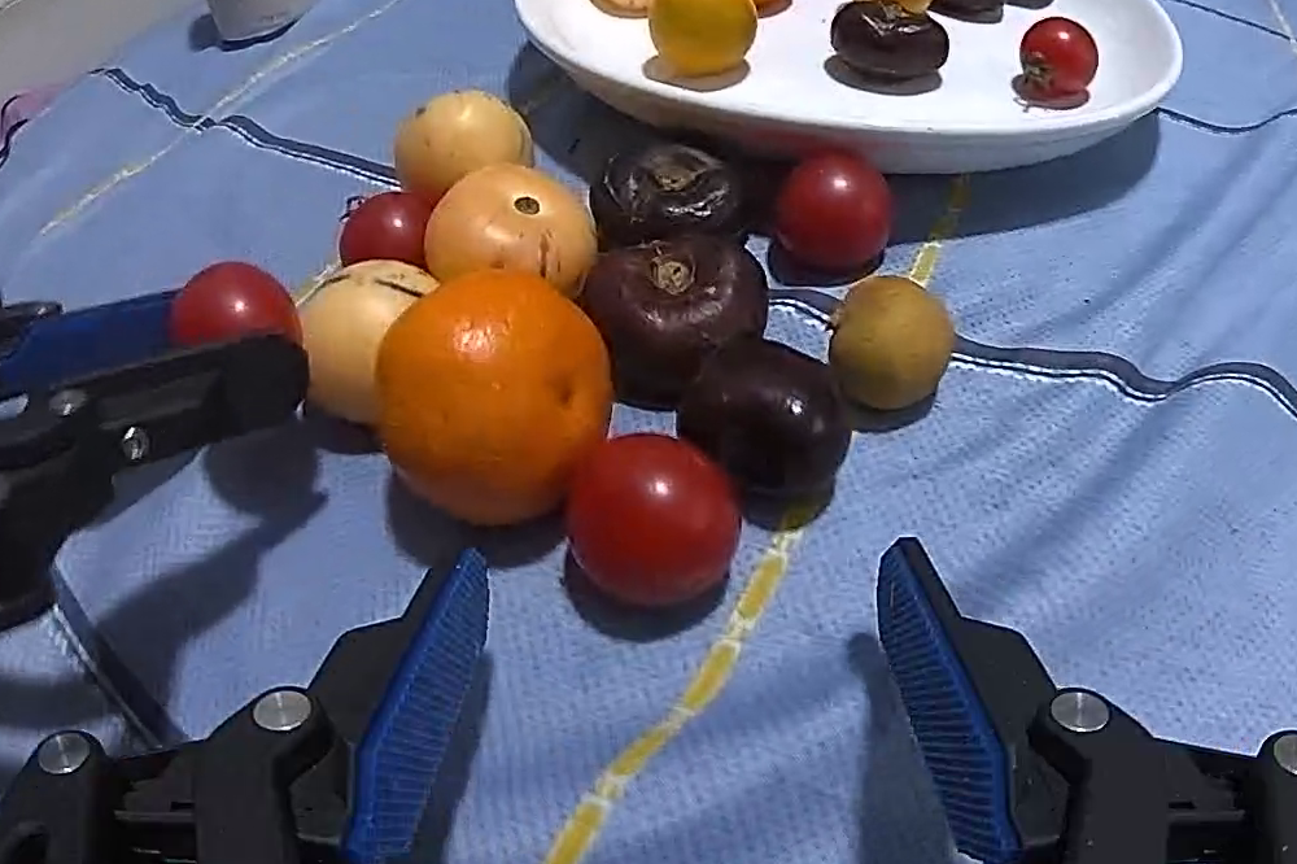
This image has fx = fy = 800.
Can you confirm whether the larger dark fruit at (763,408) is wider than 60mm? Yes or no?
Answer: No.
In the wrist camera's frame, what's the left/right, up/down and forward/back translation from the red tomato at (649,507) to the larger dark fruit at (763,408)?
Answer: 20mm right, 15mm up and 15mm forward.
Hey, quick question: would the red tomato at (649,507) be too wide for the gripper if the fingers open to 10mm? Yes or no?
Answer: Yes.
